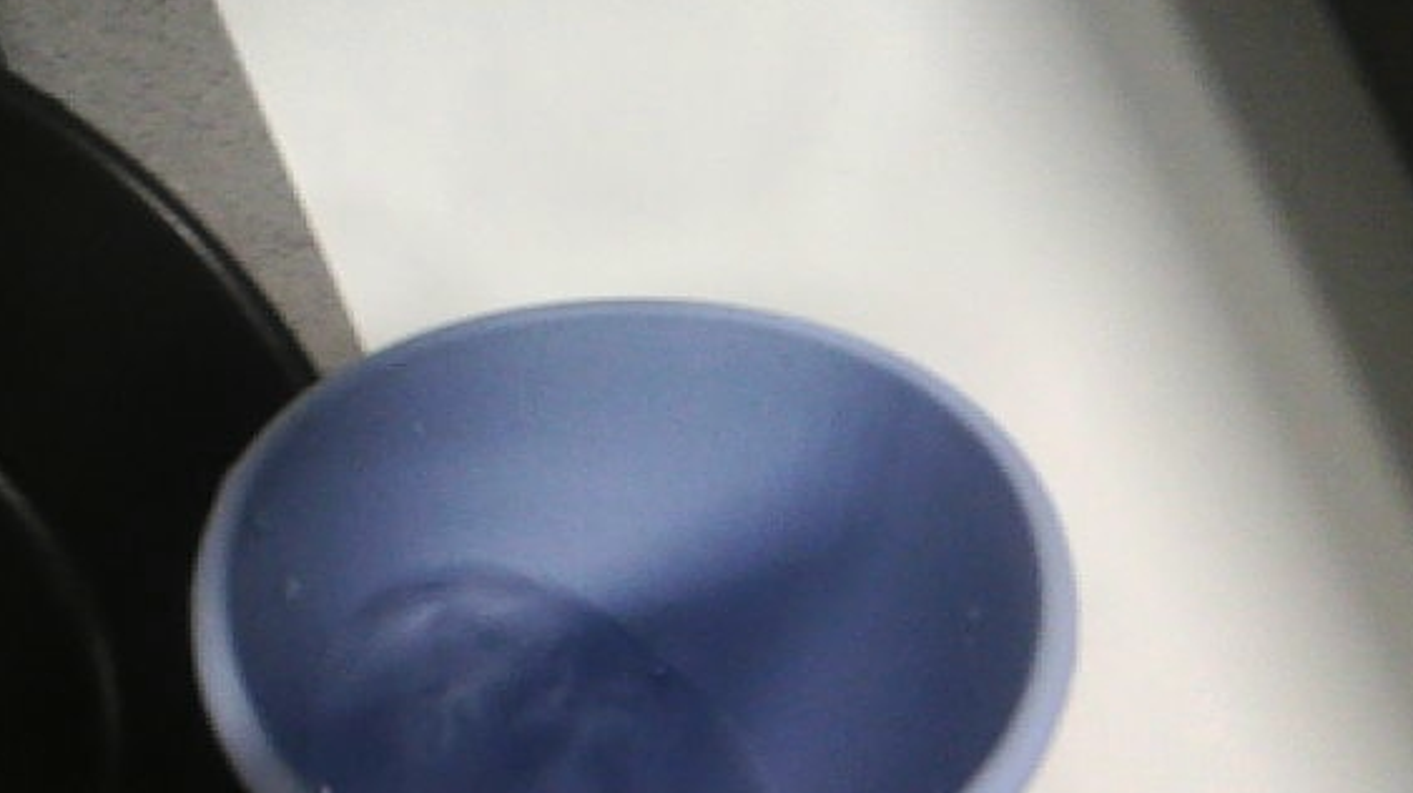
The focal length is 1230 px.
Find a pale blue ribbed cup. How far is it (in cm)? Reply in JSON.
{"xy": [804, 528], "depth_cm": 15.5}
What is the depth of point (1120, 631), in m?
0.34
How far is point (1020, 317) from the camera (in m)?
0.34
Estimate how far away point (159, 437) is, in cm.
24.4
